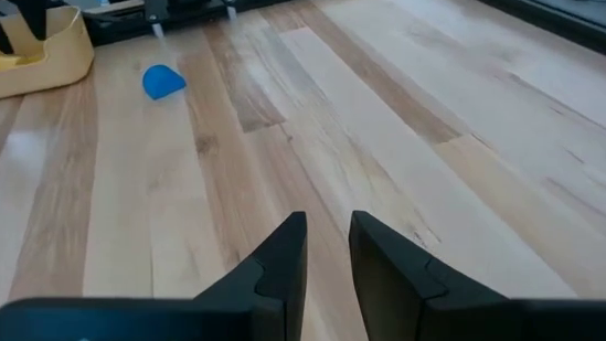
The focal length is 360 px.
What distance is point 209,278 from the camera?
22.0cm

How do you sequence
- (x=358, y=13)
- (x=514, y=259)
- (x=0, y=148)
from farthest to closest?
(x=358, y=13) > (x=0, y=148) > (x=514, y=259)

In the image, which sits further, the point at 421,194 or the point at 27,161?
the point at 27,161

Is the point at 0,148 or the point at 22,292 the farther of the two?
the point at 0,148

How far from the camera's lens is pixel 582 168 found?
0.26 meters

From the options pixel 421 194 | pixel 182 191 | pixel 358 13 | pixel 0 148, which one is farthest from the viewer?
pixel 358 13

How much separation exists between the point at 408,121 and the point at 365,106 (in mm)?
43

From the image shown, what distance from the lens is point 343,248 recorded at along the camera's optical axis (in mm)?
228

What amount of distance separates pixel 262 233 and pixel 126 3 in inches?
21.82

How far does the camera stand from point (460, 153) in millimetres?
279

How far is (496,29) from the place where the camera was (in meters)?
0.42

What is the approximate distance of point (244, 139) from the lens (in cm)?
31.4

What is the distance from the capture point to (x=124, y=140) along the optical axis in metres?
0.33

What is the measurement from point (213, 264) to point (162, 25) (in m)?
0.40

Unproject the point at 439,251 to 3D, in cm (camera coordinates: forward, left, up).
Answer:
(22.1, -8.3, -4.9)

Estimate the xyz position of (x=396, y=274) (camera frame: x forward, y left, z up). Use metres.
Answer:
(0.068, -0.018, -0.020)

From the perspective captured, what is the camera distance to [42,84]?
0.40 metres

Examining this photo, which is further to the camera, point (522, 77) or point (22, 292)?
point (522, 77)

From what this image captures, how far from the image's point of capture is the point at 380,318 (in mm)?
78

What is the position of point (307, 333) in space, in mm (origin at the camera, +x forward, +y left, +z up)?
(192, -2, -87)

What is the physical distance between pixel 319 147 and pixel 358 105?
0.222 feet

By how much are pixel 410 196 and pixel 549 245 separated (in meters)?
0.09

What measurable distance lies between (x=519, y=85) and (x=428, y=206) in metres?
0.18
